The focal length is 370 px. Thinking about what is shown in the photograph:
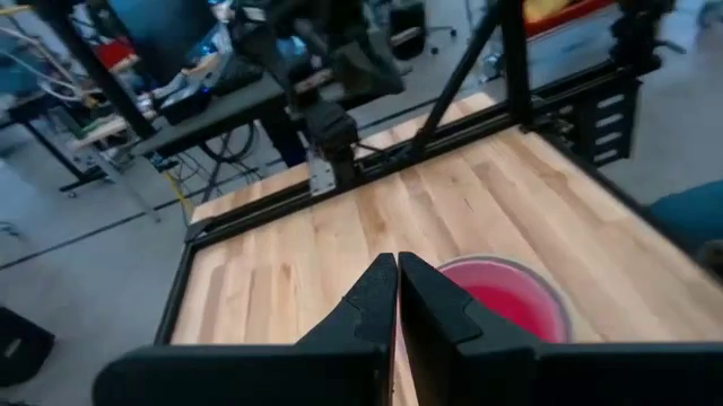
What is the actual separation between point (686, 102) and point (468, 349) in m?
2.496

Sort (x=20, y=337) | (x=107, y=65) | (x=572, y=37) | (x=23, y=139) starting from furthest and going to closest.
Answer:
1. (x=23, y=139)
2. (x=572, y=37)
3. (x=20, y=337)
4. (x=107, y=65)

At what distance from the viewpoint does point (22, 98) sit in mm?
3158

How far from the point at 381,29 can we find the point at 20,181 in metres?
6.318

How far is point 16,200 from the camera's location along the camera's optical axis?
14.224 feet

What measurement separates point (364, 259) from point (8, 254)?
417.4cm

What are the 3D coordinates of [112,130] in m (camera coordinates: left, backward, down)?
(1.633, -2.346, -0.499)

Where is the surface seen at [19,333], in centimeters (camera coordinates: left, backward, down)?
(184.2, -193.7, 67.5)

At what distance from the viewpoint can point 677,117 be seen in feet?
5.876

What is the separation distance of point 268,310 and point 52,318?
100.95 inches

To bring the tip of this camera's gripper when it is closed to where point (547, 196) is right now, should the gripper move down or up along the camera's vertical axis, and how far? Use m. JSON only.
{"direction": "up", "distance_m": 0.035}

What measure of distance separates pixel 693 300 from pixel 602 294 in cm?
8.2

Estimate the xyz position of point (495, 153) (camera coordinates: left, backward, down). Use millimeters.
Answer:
(-244, -682, -100)

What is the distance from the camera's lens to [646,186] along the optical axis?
1555 millimetres

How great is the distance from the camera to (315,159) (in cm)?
84.4

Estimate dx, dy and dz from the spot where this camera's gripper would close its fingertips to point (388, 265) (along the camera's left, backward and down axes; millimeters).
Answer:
(4, 17, -4)

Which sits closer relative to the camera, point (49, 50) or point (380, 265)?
point (380, 265)

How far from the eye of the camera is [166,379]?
3.4cm

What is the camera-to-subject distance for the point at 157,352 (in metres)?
0.034

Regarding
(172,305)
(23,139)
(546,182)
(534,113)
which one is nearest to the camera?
(546,182)

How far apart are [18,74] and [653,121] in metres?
4.708

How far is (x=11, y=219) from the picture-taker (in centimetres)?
390.1

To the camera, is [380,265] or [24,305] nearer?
[380,265]

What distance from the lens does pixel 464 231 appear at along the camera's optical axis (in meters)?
0.568

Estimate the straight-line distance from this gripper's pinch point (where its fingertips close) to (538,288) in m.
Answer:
0.304

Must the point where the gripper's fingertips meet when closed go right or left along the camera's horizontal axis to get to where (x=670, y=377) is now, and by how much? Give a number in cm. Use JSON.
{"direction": "right", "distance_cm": 2.0}

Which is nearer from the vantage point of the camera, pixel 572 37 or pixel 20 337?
pixel 20 337
